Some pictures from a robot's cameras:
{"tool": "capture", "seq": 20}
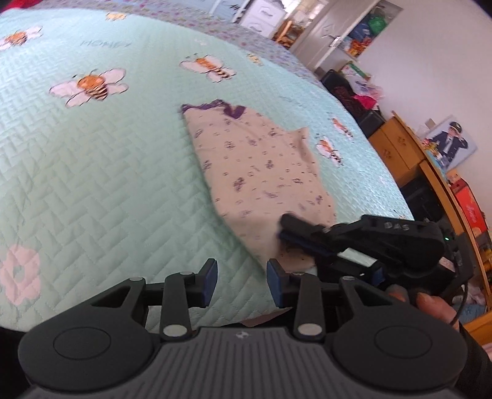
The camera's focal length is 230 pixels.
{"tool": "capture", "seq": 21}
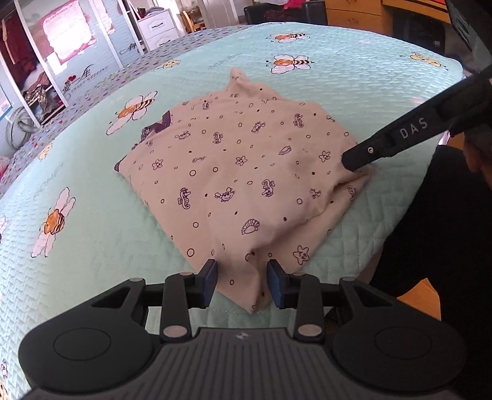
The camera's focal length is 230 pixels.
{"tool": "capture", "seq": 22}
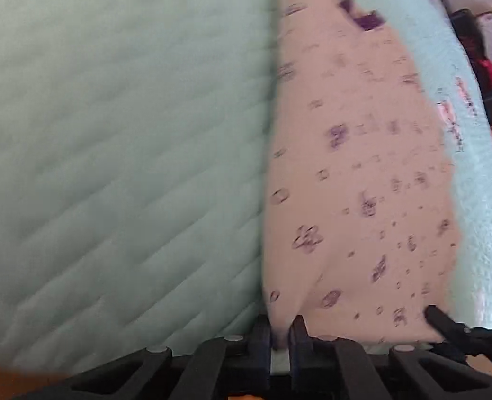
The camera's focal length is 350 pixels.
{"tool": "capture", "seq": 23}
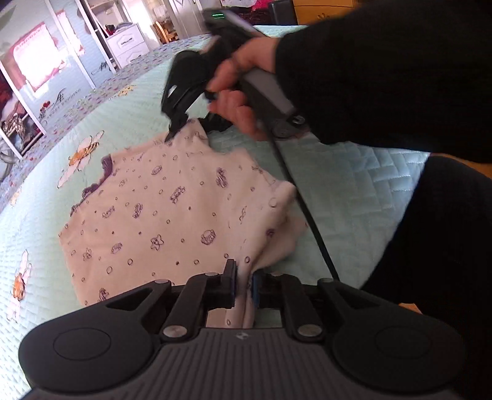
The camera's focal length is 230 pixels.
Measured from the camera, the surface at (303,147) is 22.3 centimeters away.
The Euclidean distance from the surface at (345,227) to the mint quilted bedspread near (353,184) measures 4.2 centimeters.
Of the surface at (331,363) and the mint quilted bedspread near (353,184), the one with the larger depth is the mint quilted bedspread near (353,184).
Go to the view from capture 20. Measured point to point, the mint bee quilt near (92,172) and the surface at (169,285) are 18.8 centimeters apart.
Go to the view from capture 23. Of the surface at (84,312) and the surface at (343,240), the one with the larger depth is the surface at (343,240).
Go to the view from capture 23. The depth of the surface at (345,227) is 16.3 centimeters.
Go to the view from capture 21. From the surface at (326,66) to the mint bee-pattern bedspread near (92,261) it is 51.7 centimeters.
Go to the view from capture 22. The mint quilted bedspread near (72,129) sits 11.5 centimeters from the camera.
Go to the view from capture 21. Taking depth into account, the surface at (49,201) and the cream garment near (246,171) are 41.6 centimeters apart.
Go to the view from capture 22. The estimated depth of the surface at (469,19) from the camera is 148.3 centimeters.
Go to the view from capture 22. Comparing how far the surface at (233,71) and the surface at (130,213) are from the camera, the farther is the surface at (233,71).
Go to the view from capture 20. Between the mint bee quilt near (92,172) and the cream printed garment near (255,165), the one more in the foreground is the mint bee quilt.
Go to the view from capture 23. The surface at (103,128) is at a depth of 48.2 centimeters.
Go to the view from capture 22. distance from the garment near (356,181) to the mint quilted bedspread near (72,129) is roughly 15.0 centimeters
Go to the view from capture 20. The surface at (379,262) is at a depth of 17.5 centimeters.
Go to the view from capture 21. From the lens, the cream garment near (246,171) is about 19.5 centimeters away.
